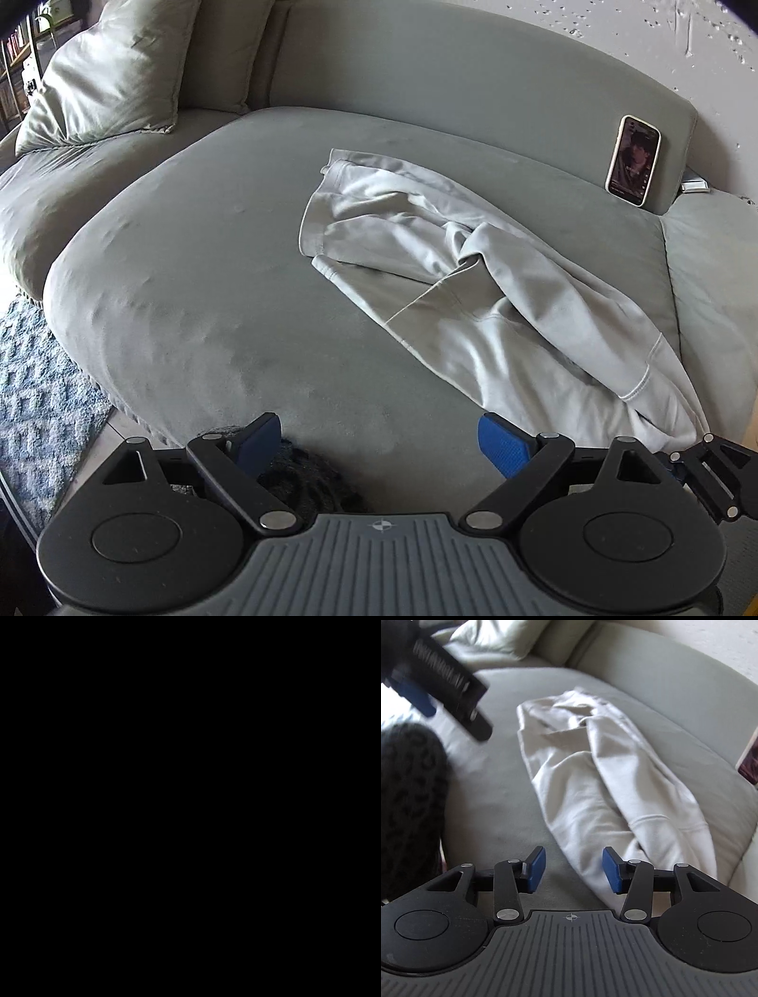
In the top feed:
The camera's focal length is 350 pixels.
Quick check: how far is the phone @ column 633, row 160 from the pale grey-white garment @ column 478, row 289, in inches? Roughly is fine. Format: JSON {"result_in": 18}
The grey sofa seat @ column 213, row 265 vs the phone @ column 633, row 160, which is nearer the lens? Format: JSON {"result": "grey sofa seat"}
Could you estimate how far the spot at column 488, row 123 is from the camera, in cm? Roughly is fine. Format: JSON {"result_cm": 52}
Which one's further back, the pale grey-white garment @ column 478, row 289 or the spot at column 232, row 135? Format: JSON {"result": "spot at column 232, row 135"}
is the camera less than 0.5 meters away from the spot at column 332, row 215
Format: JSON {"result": true}
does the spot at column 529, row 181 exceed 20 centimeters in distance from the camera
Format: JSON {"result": true}
